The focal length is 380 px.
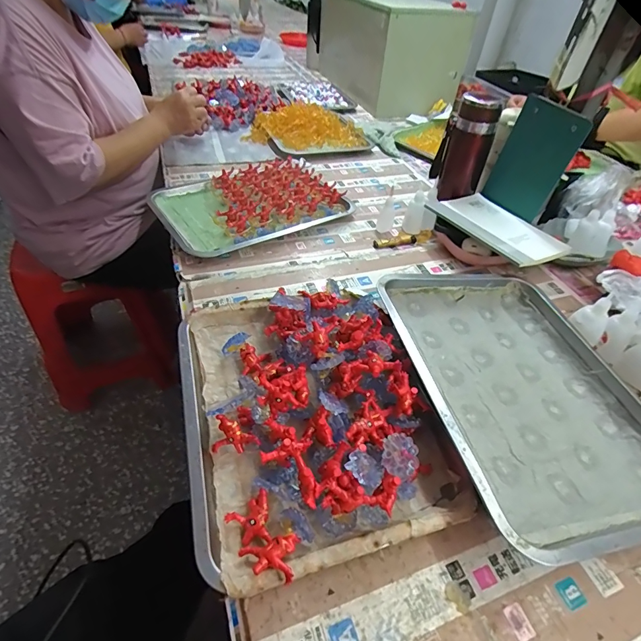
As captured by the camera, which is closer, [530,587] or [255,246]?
[530,587]

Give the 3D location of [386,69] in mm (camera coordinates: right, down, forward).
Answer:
(200, -766, 1170)

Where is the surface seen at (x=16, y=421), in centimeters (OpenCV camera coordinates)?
(-91.6, 30.4, 115.8)

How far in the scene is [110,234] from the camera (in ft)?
2.952

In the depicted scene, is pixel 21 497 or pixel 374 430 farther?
pixel 21 497

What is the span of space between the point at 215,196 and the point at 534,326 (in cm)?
64.1

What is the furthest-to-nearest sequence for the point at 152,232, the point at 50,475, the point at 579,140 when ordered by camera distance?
1. the point at 50,475
2. the point at 152,232
3. the point at 579,140

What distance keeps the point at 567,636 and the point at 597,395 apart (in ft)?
0.848

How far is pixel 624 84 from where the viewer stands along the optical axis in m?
1.029

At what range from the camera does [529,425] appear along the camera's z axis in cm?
41.6

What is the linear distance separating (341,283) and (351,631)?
16.09 inches

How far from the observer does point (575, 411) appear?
0.443 m

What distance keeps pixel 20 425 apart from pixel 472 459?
132.8 cm

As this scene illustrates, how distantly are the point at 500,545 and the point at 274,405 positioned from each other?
9.31 inches

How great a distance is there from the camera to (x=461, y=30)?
1174 mm

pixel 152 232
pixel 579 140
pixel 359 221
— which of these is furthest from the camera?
pixel 152 232

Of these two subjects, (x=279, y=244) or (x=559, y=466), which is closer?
(x=559, y=466)

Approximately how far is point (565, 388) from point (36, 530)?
3.898 ft

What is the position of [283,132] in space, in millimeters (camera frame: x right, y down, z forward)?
(-103, -520, 1062)

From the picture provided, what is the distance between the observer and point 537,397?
44.8cm

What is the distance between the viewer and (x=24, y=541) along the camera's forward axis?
3.048 ft

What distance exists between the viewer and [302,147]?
1.038m

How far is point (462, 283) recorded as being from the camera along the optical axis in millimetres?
542
